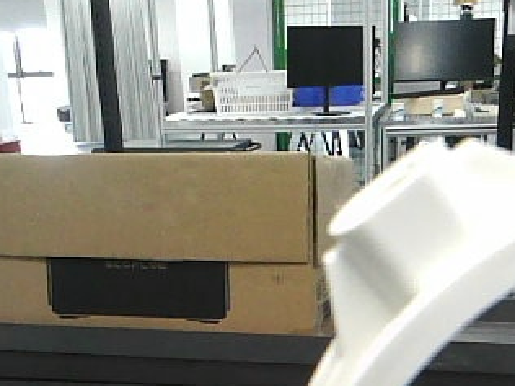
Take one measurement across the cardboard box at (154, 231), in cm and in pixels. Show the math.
Real size ≈ 21.7 cm
Edge pixels: (151, 326), (158, 154)
Size in pixels = √((158 - 151)² + (326 - 154)²) = 172 px
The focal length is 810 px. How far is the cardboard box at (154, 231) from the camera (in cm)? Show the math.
Distance from the camera = focal length · real size / size in pixels = 810 · 21.7 / 172 = 102.2 cm
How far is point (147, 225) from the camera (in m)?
0.989
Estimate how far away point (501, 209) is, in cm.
8.3
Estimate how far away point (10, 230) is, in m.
1.028
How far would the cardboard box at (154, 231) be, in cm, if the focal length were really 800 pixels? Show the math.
Distance from the camera = focal length · real size / size in pixels = 800 · 21.7 / 172 = 100.9 cm
